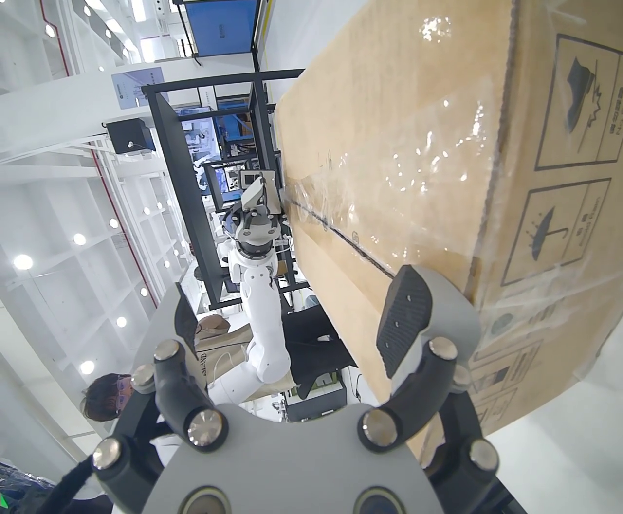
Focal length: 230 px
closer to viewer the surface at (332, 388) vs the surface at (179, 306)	the surface at (179, 306)
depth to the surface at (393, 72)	3.4 inches
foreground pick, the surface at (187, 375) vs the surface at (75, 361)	the surface at (187, 375)
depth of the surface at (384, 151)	4.1 inches
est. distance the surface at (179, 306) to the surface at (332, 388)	104.0 inches
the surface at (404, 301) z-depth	3.4 inches
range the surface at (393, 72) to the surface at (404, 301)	3.5 inches
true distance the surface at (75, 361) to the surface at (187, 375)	156.3 inches
